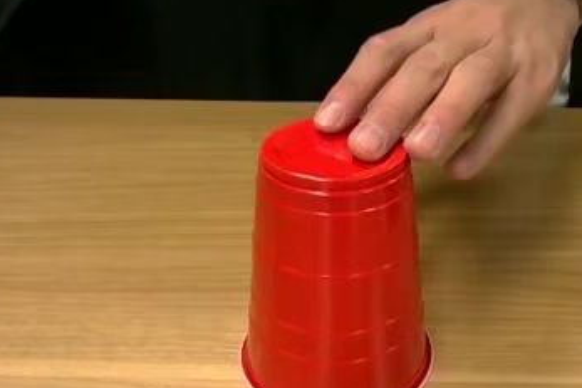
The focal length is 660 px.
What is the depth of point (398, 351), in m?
0.288
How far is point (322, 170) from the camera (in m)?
0.253
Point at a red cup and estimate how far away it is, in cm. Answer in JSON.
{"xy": [337, 351], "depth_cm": 27.6}
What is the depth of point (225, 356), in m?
0.327
